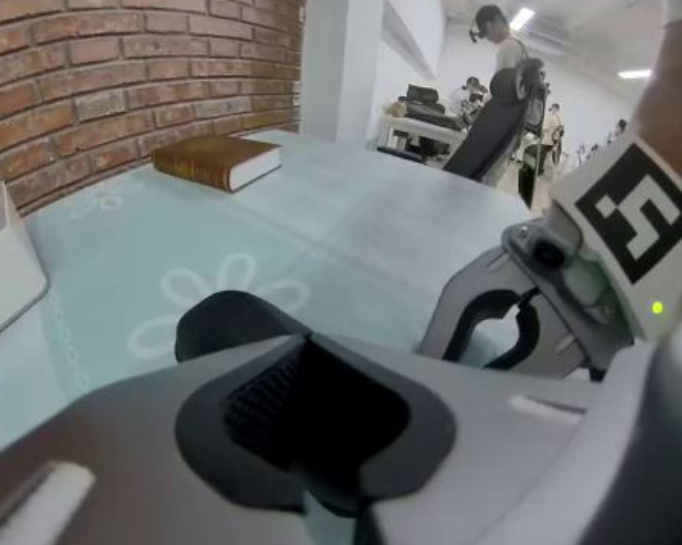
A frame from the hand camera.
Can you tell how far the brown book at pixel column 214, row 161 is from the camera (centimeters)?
About 30.3 centimeters

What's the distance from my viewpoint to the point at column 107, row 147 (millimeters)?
About 288 millimeters

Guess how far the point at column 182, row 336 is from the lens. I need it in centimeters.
About 11.4 centimeters

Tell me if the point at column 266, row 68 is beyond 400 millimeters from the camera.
Yes

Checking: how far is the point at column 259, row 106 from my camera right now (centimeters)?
About 61.9 centimeters

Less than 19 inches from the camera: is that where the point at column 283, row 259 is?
Yes

